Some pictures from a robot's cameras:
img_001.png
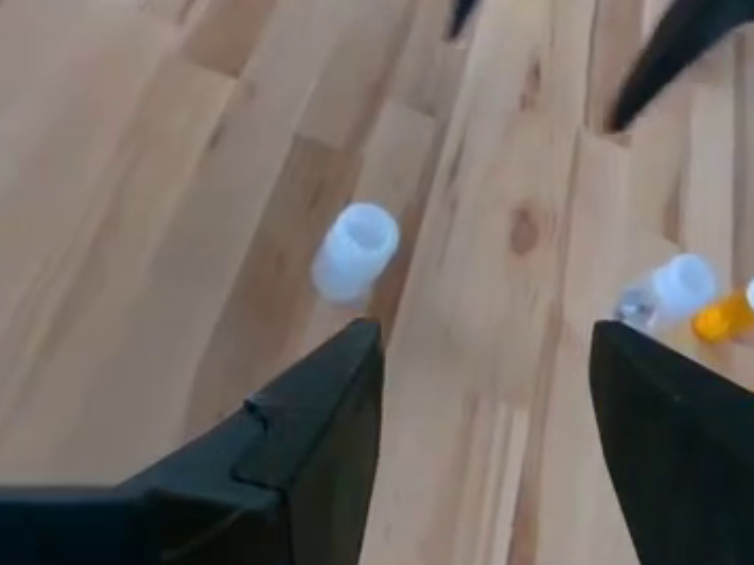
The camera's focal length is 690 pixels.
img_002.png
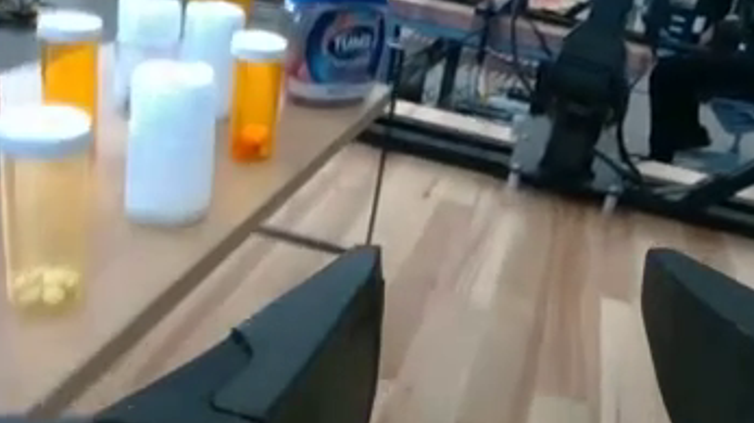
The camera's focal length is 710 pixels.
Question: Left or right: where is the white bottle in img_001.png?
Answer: Right

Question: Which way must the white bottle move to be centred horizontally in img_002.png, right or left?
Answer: Right

